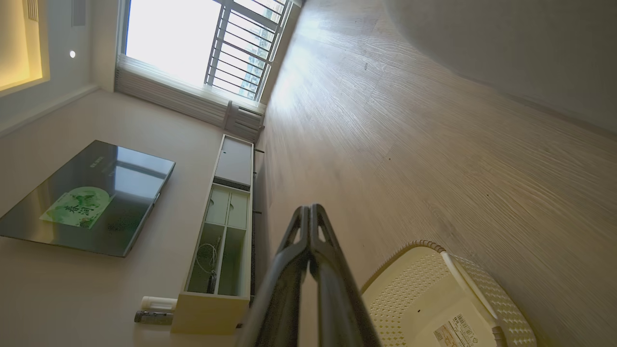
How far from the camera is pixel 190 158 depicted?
8.946ft

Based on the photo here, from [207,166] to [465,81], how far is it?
2.646 m

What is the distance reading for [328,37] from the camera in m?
1.680

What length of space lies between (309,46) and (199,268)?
6.614 feet

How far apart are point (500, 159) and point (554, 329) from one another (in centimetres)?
29.1

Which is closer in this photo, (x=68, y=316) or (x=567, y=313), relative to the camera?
(x=567, y=313)

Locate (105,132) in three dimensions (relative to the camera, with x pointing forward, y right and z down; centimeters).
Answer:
(254.9, -222.0, -44.7)

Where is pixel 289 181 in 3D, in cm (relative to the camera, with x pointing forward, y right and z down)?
(167.7, -12.9, 6.4)

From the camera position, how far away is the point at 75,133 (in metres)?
2.355

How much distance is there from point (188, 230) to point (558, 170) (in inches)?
84.34

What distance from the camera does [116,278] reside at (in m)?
1.440

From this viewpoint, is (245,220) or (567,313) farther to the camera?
(245,220)

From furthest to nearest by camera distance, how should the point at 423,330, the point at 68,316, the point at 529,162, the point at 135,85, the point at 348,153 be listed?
1. the point at 135,85
2. the point at 68,316
3. the point at 348,153
4. the point at 423,330
5. the point at 529,162

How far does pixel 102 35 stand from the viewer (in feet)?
9.787

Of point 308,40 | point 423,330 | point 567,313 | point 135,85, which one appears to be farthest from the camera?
point 135,85

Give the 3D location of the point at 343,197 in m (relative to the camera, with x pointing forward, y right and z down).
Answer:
(0.965, 0.147, 0.100)

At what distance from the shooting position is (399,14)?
33.2 centimetres

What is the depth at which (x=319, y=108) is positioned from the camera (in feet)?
4.894

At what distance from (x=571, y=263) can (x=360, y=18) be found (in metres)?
1.335

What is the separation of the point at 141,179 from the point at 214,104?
1708 mm

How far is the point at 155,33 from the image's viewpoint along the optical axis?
340.0 centimetres

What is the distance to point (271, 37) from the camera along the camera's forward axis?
11.479ft

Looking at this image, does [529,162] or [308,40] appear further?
[308,40]
